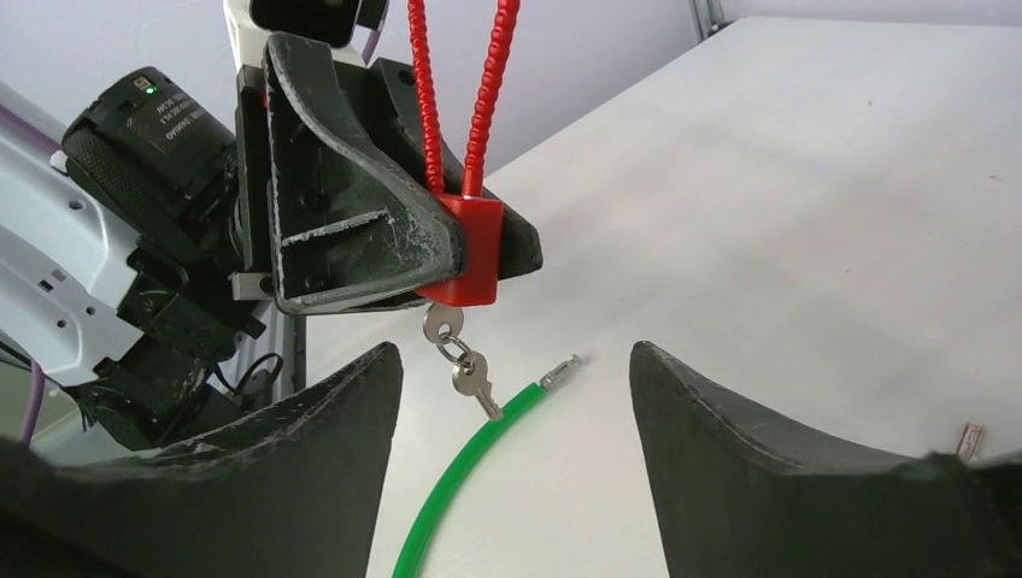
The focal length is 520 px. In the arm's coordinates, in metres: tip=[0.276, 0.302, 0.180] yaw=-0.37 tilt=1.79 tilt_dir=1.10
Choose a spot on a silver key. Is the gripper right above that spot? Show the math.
Silver key: at (445, 318)
Going straight down, the gripper lands at: (512, 352)
Error right in the image ~ -0.018 m
Error up in the image ~ 0.013 m
Image right, in the arm's axes = (cos(yaw), sin(yaw)) = (cos(-0.37), sin(-0.37)) = (0.932, -0.362)
Image up, in the arm's axes = (-sin(yaw), cos(yaw)) = (0.362, 0.932)
Move = error right * image right + error up * image up = -0.018 * (0.932, -0.362) + 0.013 * (0.362, 0.932) = (-0.012, 0.019) m
New position = tip + move = (0.276, 0.302) + (-0.012, 0.019) = (0.264, 0.321) m
Length of the move = sqrt((-0.012)**2 + 0.019**2) = 0.022 m
Lined up (within 0.02 m)? 0.022 >= 0.02, so no
